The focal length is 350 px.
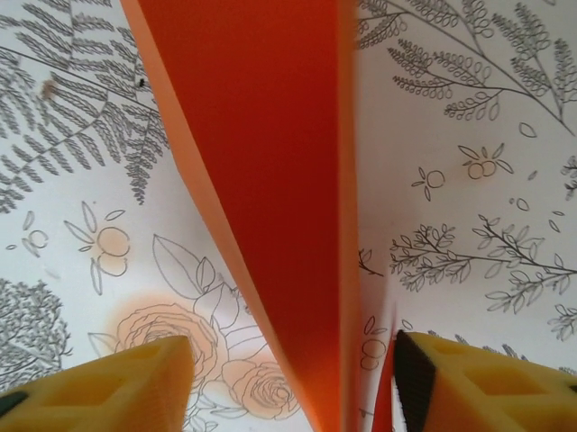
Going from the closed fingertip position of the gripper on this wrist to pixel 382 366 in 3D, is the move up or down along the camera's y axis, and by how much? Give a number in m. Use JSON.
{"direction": "down", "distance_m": 0.021}

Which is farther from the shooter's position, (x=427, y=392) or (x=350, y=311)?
(x=350, y=311)

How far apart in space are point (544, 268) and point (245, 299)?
0.10 m

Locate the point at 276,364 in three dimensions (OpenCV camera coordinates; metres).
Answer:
(-0.005, 0.055, 0.129)

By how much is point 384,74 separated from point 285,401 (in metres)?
0.12

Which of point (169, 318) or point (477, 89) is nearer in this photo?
point (477, 89)

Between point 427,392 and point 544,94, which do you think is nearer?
point 427,392

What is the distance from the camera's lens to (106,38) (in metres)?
0.10

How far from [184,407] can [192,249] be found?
0.154ft

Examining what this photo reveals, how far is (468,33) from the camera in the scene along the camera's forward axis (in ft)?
0.32

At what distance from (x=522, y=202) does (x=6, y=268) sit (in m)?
0.17

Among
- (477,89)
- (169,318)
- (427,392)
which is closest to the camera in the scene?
(427,392)

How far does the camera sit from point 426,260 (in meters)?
0.12

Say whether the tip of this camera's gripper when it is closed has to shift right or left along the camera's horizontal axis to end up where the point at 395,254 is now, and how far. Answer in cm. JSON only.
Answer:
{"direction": "right", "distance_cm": 3.4}

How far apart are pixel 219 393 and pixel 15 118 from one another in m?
0.12

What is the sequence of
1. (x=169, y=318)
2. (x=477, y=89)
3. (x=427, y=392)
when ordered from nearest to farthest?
(x=427, y=392) < (x=477, y=89) < (x=169, y=318)

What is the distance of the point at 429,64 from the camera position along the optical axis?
0.10m

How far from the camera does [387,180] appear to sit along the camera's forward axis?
0.362ft

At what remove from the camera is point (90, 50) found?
99 millimetres

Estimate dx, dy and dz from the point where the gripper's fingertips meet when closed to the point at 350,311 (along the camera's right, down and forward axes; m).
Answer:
(0.019, -0.003, 0.027)

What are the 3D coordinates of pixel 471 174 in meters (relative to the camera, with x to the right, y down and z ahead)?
(0.057, -0.013, 0.110)

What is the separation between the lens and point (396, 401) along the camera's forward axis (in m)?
0.14

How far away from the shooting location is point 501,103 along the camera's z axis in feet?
0.34

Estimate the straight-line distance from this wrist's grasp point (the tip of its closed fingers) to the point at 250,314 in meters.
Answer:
0.03

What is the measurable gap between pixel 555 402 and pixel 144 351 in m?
0.08

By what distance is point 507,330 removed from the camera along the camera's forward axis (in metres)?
0.13

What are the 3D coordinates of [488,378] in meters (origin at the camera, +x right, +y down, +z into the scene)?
(0.040, 0.033, 0.071)
